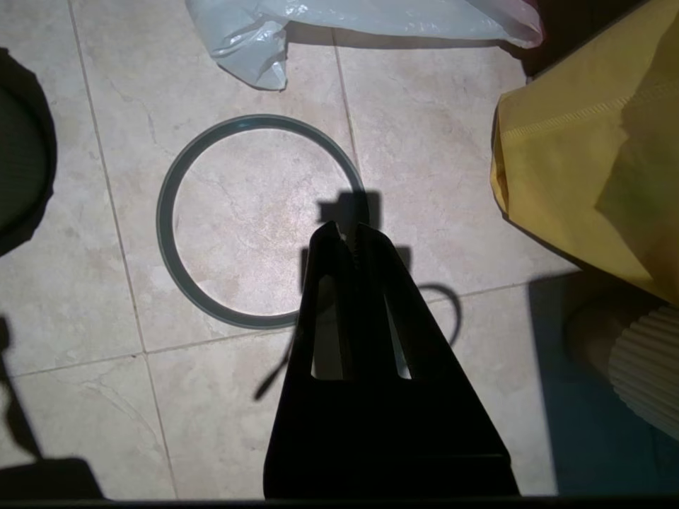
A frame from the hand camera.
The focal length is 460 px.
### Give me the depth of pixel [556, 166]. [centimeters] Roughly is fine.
46 centimeters.

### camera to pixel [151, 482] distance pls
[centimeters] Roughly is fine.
58 centimeters.

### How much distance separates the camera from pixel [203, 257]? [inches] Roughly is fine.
22 inches.

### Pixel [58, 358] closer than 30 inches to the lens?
Yes.

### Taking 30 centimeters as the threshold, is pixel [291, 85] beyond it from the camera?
Yes.

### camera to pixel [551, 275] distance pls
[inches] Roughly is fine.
23 inches.

